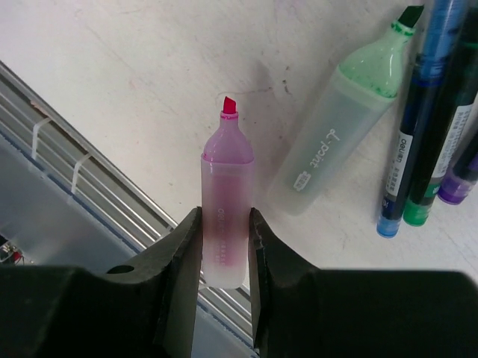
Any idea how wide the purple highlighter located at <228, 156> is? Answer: About 2.3 cm.
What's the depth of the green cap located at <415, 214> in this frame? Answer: About 12.6 cm.
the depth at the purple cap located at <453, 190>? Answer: About 11.3 cm.
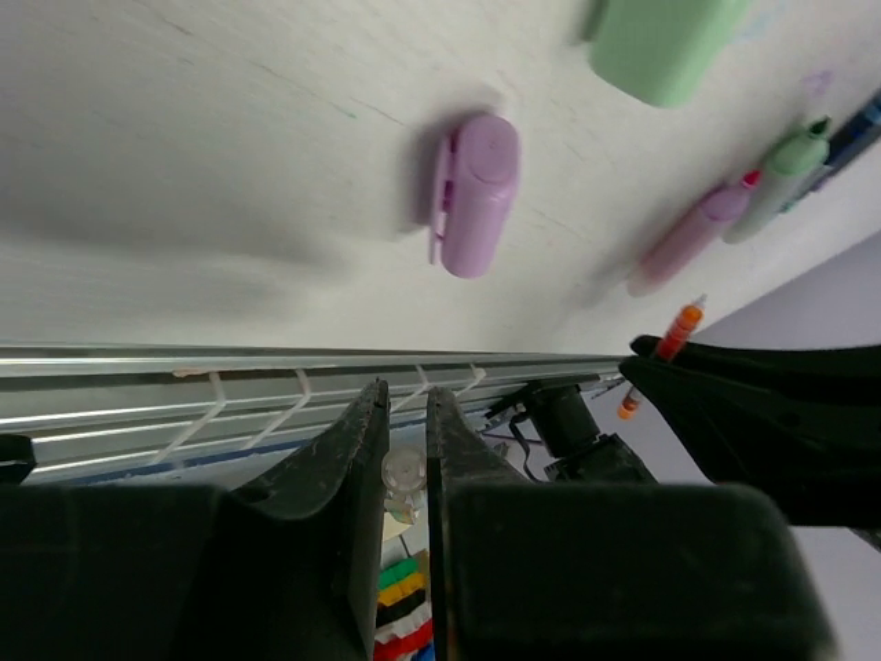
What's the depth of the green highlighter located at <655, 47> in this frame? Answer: About 10.2 cm.
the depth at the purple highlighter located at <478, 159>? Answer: About 11.8 cm.
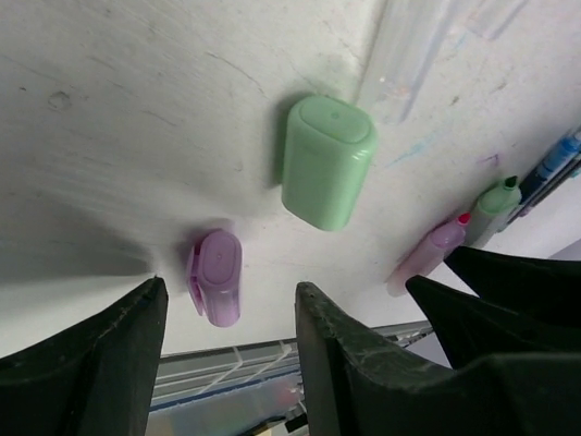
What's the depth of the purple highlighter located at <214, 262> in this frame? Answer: About 14.2 cm.
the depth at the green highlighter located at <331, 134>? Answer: About 10.2 cm.
